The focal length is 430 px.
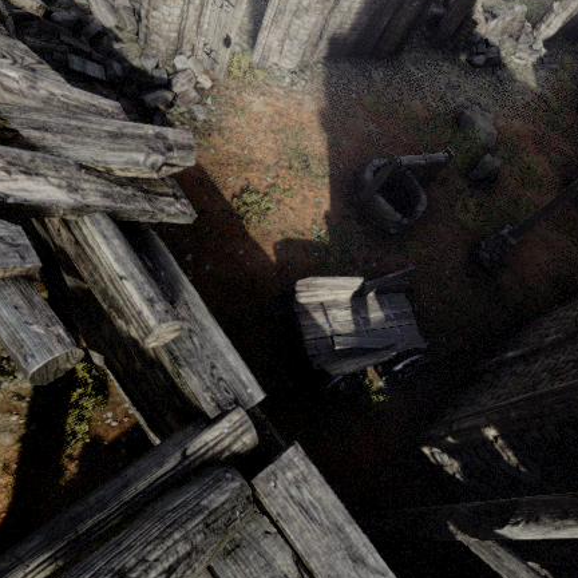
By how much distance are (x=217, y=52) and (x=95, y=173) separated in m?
10.3

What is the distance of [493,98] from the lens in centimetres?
1639

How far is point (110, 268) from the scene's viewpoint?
247cm

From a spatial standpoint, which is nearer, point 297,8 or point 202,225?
point 202,225

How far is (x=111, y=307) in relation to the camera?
3.26 m

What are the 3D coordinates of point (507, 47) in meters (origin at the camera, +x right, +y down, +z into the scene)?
(9.70, -10.60, 18.36)

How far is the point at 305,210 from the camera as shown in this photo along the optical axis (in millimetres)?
11062

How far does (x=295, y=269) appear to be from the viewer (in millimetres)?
10143

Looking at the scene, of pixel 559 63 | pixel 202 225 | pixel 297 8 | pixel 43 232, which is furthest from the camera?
pixel 559 63

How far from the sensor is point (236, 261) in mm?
9750

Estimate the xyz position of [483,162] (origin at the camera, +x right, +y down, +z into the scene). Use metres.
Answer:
(6.41, -4.11, 13.56)

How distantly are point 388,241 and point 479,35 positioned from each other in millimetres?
11594

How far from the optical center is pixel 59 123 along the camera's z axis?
9.07 feet

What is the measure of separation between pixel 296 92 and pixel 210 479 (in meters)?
12.6

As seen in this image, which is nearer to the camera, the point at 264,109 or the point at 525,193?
the point at 264,109

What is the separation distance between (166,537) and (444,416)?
26.9ft

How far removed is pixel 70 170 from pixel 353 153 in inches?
433

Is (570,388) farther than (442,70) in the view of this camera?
No

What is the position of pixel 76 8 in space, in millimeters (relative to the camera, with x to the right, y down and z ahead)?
(-4949, -6638, 11016)

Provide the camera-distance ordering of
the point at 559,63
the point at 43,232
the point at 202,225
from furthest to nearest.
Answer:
the point at 559,63
the point at 202,225
the point at 43,232

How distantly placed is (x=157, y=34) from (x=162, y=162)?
9290mm

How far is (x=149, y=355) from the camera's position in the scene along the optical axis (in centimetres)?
315

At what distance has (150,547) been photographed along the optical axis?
1.88 m
